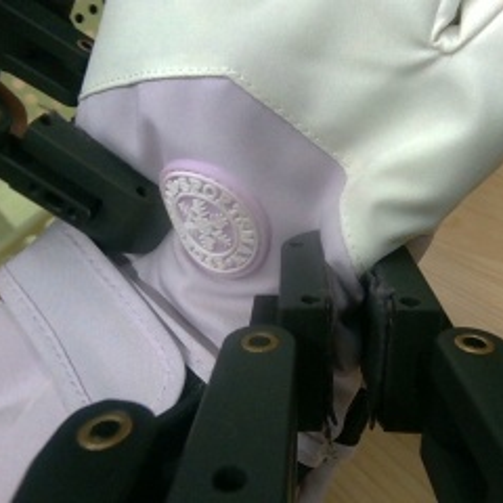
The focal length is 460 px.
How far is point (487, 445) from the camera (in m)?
0.054
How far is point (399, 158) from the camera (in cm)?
8.7
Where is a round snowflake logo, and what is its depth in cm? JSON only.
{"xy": [216, 219], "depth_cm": 9.8}
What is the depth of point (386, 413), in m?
0.085
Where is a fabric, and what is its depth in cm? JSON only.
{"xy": [309, 114], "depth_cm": 8.8}
